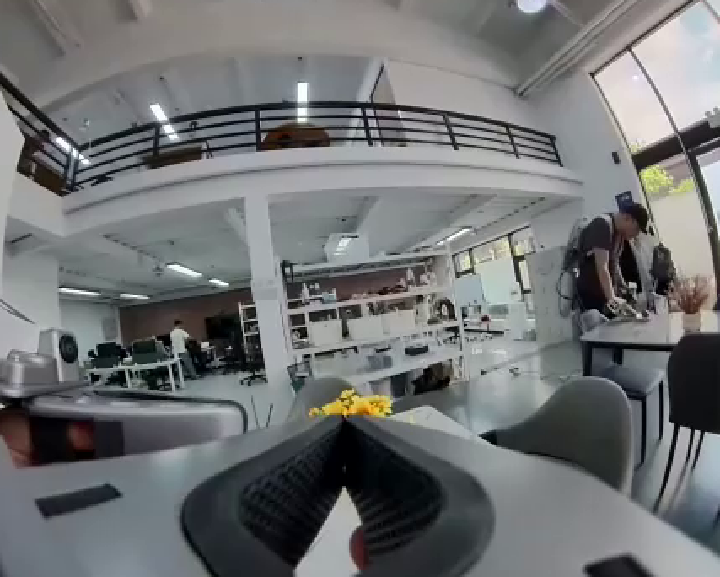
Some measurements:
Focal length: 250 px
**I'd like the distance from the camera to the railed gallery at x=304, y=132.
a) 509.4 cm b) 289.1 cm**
b)

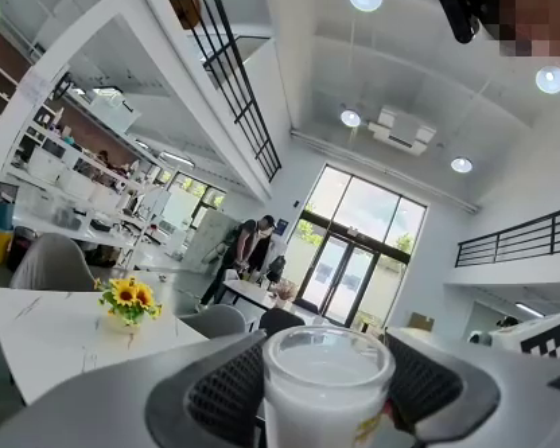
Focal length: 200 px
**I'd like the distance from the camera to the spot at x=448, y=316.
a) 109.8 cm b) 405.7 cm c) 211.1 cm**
b)

